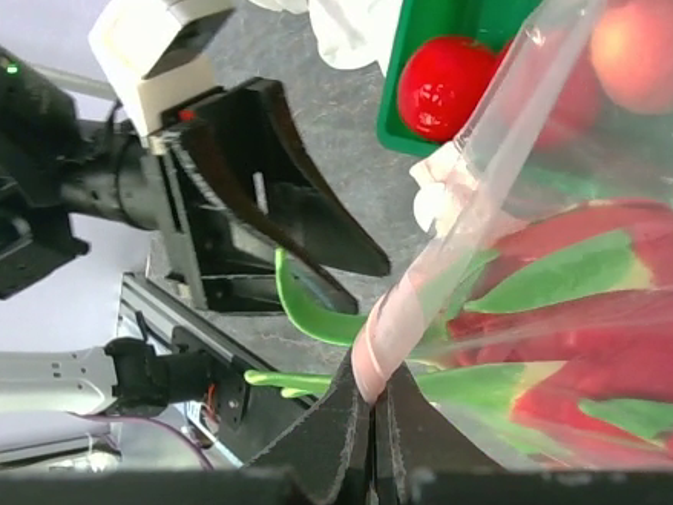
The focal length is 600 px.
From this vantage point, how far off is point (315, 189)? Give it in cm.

33.4

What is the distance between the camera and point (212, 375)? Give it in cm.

77.4

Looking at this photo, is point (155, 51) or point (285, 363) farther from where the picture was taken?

point (285, 363)

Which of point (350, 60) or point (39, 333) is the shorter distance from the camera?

point (350, 60)

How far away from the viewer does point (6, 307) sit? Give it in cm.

93.0

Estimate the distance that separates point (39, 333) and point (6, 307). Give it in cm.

6.5

